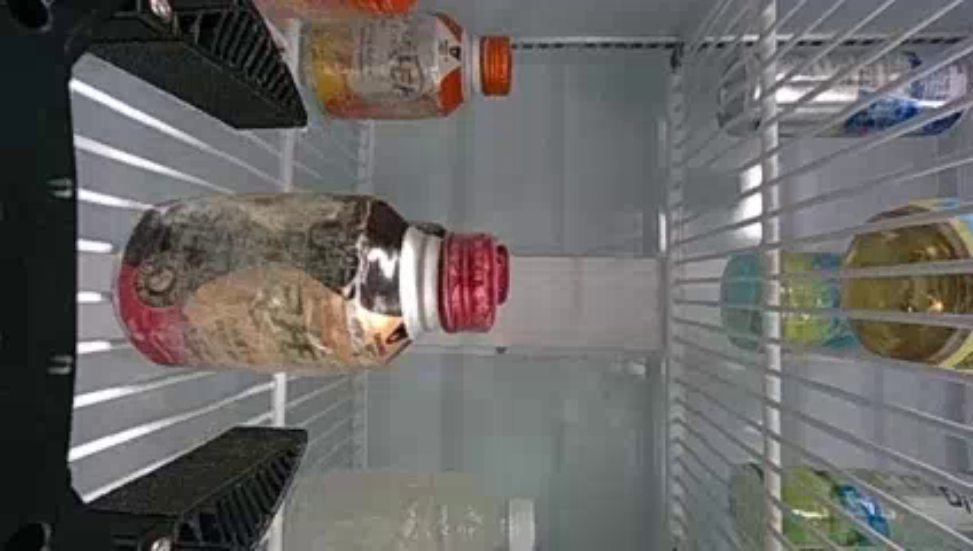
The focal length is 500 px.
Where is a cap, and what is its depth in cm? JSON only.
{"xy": [473, 258], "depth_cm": 18.4}
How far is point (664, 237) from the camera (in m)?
0.459
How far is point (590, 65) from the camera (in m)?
0.464
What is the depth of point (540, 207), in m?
0.469
